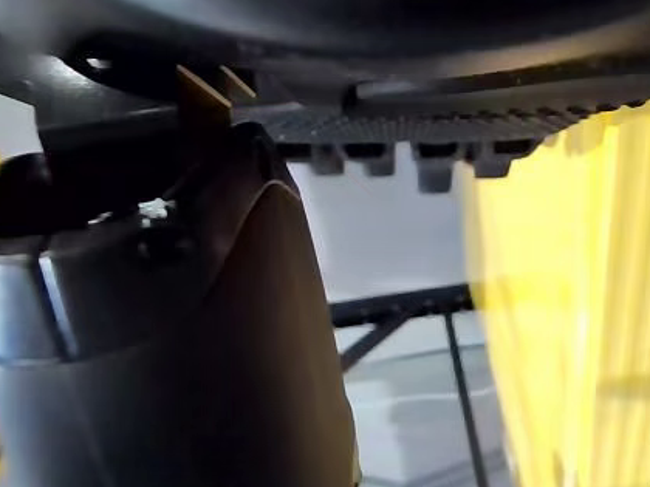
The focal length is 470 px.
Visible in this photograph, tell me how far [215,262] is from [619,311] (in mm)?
196

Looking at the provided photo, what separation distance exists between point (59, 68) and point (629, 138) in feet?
0.521

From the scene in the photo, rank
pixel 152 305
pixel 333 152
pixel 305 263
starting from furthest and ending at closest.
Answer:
pixel 333 152 → pixel 305 263 → pixel 152 305

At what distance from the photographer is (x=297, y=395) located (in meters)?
0.069

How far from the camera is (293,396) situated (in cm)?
6.8

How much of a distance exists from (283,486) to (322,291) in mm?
32

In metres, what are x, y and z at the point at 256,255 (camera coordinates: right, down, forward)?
(-0.009, 0.002, 0.063)

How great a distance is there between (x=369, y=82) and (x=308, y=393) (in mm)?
47

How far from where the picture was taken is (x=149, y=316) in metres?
0.052

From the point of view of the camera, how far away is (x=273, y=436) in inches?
2.57

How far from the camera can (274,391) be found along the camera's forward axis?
6.4cm

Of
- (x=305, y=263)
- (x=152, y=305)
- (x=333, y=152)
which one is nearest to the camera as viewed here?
(x=152, y=305)

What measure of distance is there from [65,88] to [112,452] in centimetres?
4.6

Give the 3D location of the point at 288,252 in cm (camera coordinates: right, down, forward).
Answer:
(-0.5, 0.1, 7.1)

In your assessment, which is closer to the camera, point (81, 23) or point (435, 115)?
point (81, 23)

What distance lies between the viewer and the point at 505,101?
7.5 cm

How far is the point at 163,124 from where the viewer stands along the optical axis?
0.065m

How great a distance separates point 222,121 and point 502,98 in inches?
1.76

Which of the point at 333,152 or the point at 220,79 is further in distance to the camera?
the point at 333,152

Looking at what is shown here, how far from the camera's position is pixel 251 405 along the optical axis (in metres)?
0.061

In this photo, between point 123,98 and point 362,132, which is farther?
point 362,132

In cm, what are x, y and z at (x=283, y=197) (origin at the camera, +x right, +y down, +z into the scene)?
(-0.6, -0.7, 7.2)

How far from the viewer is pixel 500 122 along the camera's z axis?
8.3 cm
